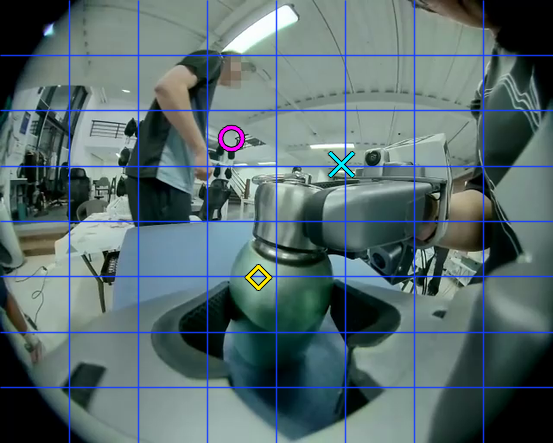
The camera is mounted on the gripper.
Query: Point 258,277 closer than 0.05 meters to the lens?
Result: No
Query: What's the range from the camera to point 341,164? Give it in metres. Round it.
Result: 4.6 meters
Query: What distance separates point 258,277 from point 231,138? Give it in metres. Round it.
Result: 3.6 meters
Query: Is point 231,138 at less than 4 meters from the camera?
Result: Yes
